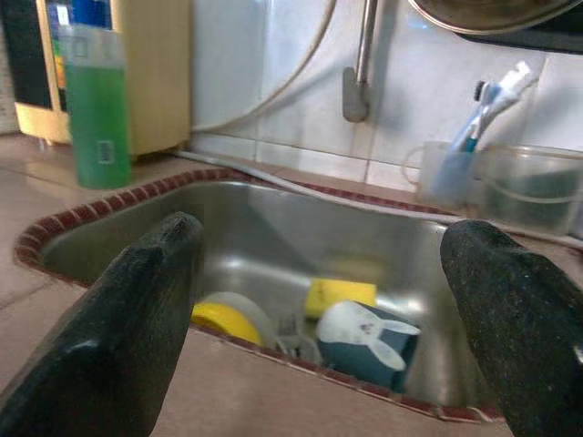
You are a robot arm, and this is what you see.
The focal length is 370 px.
1. what depth is the teal cup at
(Unit: millimetres)
It may not be in the frame, in which case answer "null".
370 mm or so.
2. Measure how far point (228, 374) and point (419, 381) are from each other. (Unit: millimetres)
roughly 280 mm
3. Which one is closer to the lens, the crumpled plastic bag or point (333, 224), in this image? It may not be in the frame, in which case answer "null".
null
